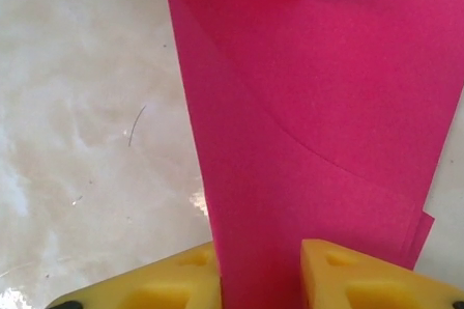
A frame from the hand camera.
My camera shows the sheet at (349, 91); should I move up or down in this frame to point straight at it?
Up.
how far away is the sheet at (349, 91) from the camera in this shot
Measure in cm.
It's about 11.8 cm away.
